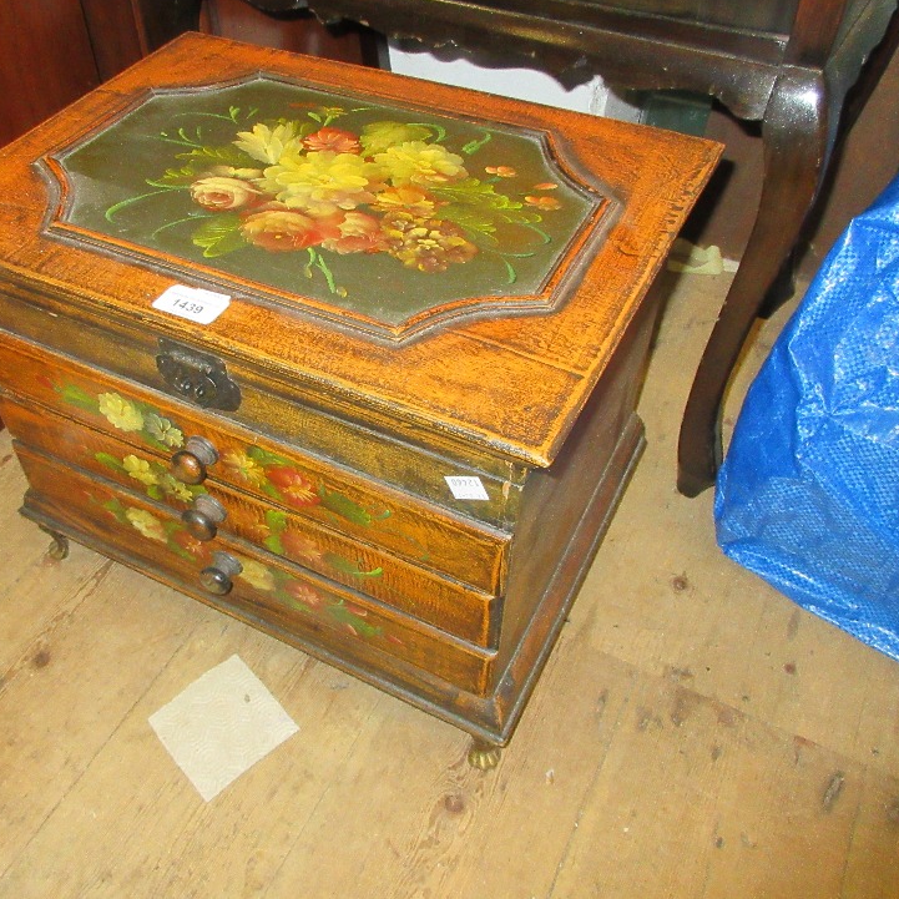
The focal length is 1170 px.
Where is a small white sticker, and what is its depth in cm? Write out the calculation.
Pixel: (192, 303)
Endpoints: (152, 302), (227, 307)
Apparent span = √((227 - 152)² + (307 - 302)²) = 75 px
True span ≈ 4.4 cm
Distance = focal length × true span / apparent span = 1170 × 4.4 / 75 = 68.6 cm
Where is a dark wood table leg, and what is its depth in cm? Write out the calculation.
Pixel: (758, 259)
Endpoints: (683, 491), (818, 72)
Apparent span = √((818 - 683)² + (491 - 72)²) = 440 px
True span ≈ 30.2 cm
Distance = focal length × true span / apparent span = 1170 × 30.2 / 440 = 80.3 cm
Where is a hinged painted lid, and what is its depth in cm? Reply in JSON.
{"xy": [343, 233], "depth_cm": 73.3}
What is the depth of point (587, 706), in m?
0.898
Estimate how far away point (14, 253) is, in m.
0.729
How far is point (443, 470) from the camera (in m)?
0.674
